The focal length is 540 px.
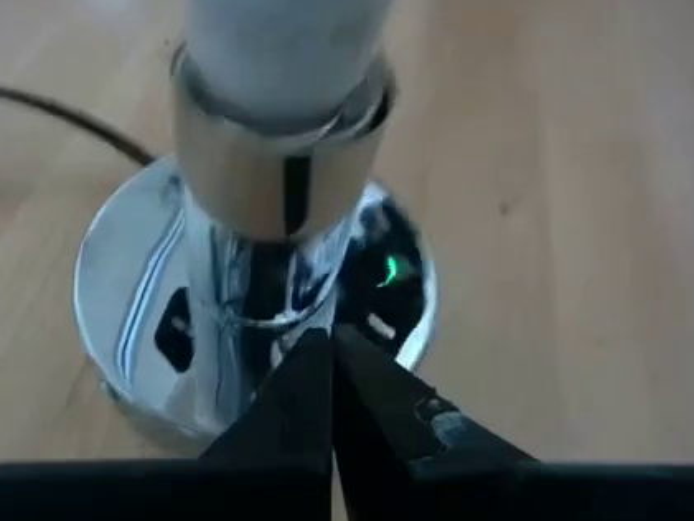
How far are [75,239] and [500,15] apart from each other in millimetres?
225

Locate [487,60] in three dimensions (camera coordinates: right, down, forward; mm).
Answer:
(61, -89, 245)

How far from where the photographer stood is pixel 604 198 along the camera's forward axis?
0.669ft

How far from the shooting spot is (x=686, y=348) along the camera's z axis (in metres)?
0.171

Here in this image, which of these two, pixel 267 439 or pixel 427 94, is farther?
pixel 427 94

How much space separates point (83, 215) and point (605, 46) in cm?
24.6

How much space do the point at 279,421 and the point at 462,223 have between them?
13.2cm

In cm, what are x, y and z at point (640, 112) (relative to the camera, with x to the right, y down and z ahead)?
(12.2, -6.2, 23.9)

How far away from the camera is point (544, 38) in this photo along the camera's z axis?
263 millimetres

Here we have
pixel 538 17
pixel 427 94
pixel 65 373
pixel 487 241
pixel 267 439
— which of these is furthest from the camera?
pixel 538 17

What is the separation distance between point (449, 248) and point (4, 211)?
143 millimetres

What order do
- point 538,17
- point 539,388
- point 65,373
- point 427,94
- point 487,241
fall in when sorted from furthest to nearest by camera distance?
1. point 538,17
2. point 427,94
3. point 487,241
4. point 539,388
5. point 65,373

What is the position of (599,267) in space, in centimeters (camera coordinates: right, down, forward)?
(8.1, 0.2, 18.4)

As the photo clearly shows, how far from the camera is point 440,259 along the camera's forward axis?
0.175m

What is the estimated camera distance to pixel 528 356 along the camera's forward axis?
0.524ft

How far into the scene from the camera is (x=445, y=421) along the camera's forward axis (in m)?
0.070

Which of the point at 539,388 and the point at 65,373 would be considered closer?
the point at 65,373

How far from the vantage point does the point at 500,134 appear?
8.52 inches

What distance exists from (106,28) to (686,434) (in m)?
0.251

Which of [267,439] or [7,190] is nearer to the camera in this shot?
[267,439]

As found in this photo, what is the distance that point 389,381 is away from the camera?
8.1 cm

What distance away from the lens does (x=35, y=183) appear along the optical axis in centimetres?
16.5
